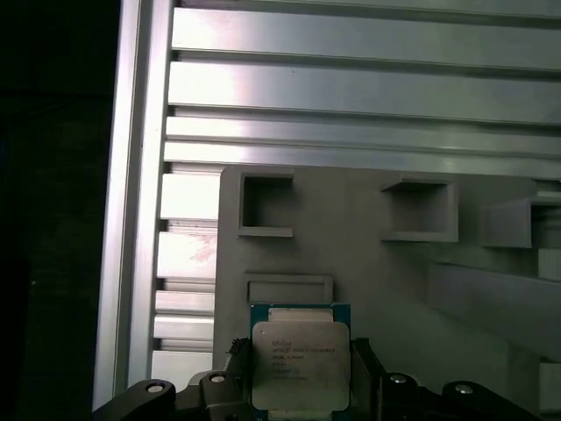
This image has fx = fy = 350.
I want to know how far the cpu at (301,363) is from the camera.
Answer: Roughly 14.8 centimeters
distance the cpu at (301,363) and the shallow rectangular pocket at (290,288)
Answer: Roughly 7.0 centimeters
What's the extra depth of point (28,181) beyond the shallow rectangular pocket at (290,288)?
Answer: Roughly 83.2 centimeters
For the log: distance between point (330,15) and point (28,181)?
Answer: Roughly 113.5 centimeters
